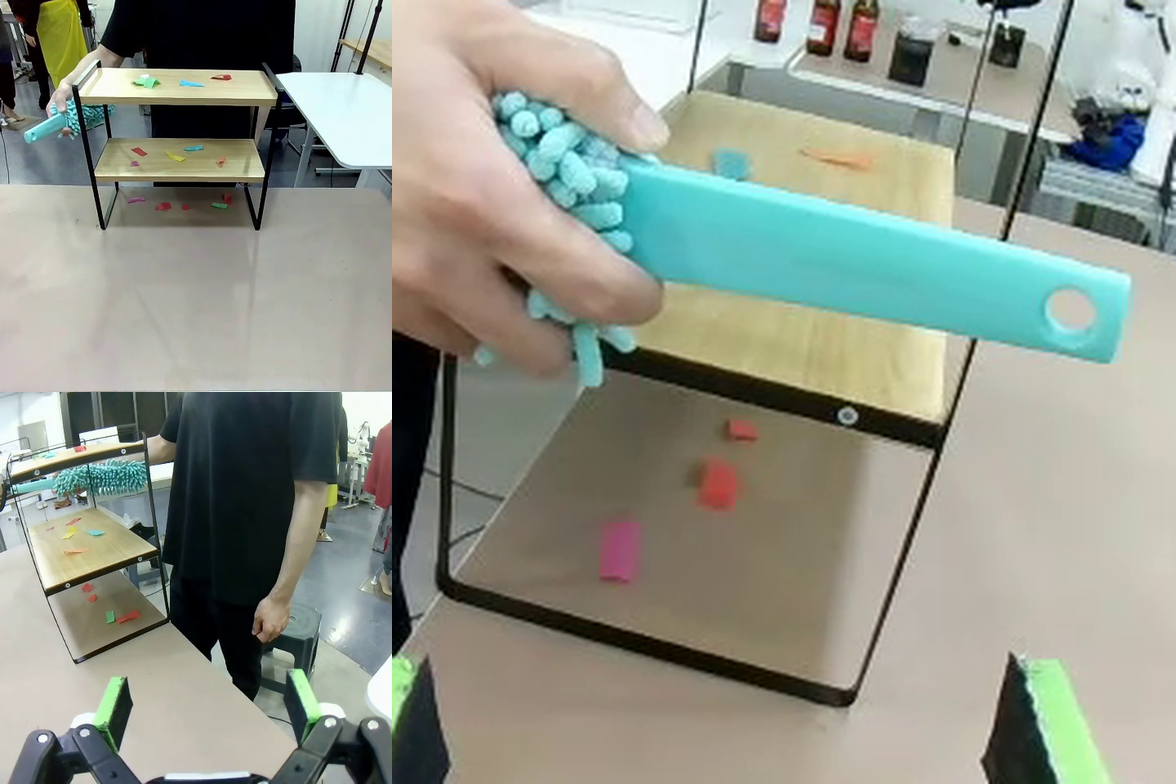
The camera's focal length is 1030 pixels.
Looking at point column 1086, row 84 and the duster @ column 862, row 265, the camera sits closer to the duster @ column 862, row 265.
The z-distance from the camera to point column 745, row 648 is 49.3 cm.
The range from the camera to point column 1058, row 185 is 204.3 cm.
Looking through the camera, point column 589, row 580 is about 51.4 cm away.
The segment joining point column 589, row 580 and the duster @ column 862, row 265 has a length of 30.2 cm.
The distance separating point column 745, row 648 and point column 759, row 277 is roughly 27.1 cm.
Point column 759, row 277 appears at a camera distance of 27.2 cm.
